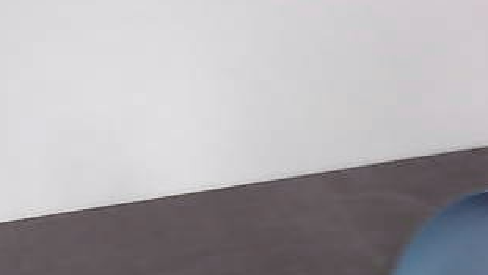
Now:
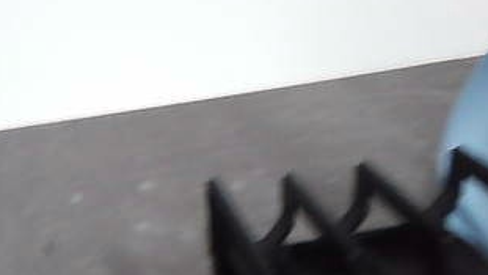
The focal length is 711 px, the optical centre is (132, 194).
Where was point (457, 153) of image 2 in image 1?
out of view
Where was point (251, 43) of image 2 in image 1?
[243, 144]
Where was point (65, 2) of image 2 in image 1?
[79, 115]
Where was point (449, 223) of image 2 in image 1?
out of view
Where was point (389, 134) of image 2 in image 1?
[357, 246]
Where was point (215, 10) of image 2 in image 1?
[211, 118]
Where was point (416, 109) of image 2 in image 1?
[383, 216]
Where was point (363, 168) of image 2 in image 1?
out of view
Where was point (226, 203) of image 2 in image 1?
out of view
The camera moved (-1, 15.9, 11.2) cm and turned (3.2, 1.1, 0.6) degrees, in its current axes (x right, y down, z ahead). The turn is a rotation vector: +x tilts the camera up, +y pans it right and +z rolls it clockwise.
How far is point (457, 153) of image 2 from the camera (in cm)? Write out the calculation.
In image 1: out of view, so can't triangulate
Depth ≈ 47.7 cm
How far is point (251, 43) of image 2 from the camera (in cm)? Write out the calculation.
In image 1: (243, 144)
Lens distortion: small
Without the rotation = (243, 144) rotated by (-3.2, -1.1, -0.6) degrees = (228, 183)
Parallax in y = 183 − 43 = 140 px
Pixels from centre = 183 − 194 = -11 px
Depth = (focal length × move down − pixels from centre × move ahead) / parallax = (711 × 15.9 − (-11) × 11.2) / 140 = (11304.9 − (-123.2)) / 140 = 11428.1 / 140 = 81.6 cm
